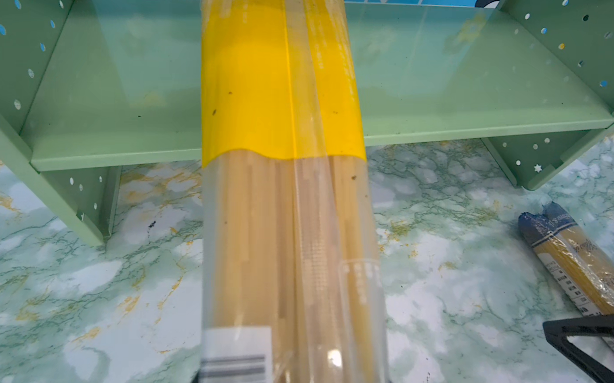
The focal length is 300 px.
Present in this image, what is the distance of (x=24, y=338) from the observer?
0.23 meters

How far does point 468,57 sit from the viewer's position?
316 mm

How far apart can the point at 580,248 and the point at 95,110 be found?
0.46 meters

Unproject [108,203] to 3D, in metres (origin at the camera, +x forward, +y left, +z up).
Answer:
(0.291, 0.201, -0.010)

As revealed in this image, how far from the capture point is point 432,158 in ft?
1.34

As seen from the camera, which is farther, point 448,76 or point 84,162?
point 448,76

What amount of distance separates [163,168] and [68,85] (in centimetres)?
13.4

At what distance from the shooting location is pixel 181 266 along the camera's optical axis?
27.9 centimetres

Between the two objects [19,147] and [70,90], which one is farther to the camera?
[70,90]

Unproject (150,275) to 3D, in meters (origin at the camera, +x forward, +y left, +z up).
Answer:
(0.269, 0.144, -0.072)

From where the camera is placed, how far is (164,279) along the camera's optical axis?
0.27m

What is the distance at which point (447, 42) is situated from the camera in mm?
327

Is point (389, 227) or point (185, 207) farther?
point (389, 227)

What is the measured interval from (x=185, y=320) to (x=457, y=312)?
9.97 inches

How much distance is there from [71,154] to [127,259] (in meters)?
0.13

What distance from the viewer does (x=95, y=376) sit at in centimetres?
22.5

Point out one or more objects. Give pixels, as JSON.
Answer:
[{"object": "yellow-topped clear bag", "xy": [283, 162]}]

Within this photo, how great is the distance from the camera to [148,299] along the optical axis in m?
0.26
